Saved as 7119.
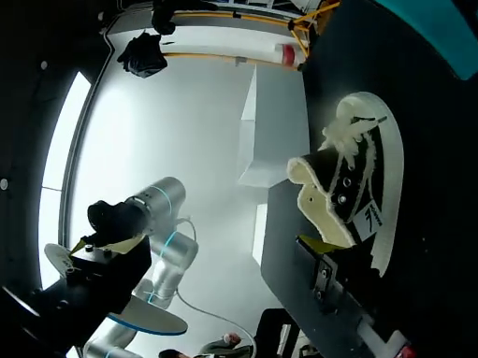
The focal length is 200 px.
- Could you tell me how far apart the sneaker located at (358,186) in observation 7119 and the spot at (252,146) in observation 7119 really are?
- about 2.1ft
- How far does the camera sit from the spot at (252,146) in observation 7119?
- about 2.6ft
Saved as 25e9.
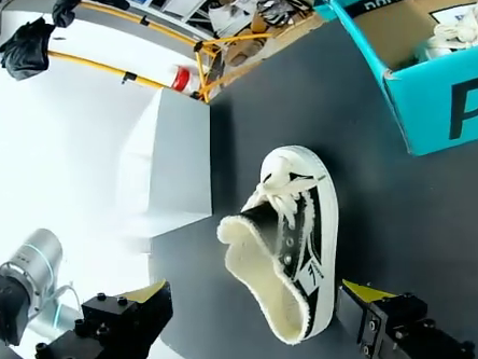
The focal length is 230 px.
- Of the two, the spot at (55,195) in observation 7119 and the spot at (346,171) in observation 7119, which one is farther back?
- the spot at (55,195) in observation 7119
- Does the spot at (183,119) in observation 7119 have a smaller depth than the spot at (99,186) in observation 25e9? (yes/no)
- no
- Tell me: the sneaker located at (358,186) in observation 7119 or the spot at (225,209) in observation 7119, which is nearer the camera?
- the sneaker located at (358,186) in observation 7119
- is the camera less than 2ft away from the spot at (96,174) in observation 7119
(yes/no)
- no
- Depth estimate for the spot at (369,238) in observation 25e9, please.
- about 0.7ft
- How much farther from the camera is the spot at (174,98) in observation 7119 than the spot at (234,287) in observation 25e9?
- 4.4ft
